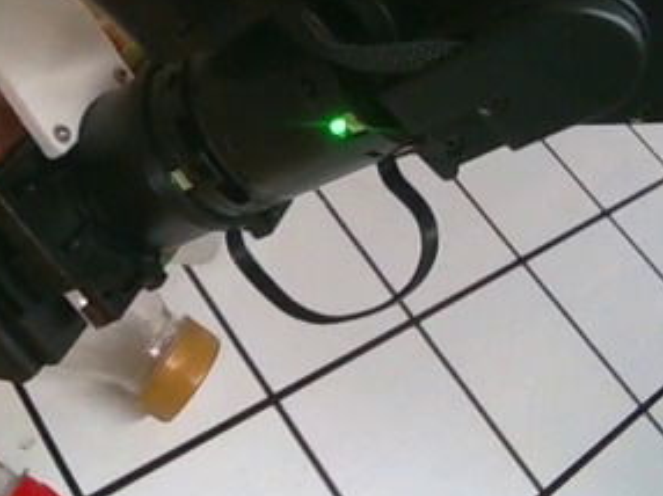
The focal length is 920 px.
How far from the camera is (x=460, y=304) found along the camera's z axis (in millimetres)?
502

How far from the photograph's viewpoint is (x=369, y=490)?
41.1cm

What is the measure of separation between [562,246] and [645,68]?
0.381m

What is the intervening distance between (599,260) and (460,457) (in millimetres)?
193

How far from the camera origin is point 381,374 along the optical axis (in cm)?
44.9

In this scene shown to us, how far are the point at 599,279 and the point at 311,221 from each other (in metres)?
0.192

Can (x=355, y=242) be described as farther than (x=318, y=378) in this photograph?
Yes

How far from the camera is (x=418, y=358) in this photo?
0.466m

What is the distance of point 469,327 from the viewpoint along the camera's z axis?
0.495 meters

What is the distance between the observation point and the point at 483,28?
195 mm

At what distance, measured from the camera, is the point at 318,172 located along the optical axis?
24.4cm

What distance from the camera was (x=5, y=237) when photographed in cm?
28.1

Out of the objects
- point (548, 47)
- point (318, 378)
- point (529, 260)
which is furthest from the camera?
point (529, 260)

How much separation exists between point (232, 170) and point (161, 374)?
0.411 ft

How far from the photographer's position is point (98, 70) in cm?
26.6

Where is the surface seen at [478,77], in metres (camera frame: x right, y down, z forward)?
(0.032, -0.037, 0.202)

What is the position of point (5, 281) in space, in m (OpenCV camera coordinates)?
(-0.103, 0.011, 0.282)

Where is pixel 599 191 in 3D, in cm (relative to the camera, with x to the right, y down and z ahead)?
(17.4, -3.9, 62.5)

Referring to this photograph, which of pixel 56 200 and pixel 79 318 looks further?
pixel 79 318

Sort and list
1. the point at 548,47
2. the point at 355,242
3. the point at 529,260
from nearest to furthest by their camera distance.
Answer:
the point at 548,47, the point at 355,242, the point at 529,260

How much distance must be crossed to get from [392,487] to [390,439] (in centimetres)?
2.3

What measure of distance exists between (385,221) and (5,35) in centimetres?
28.7
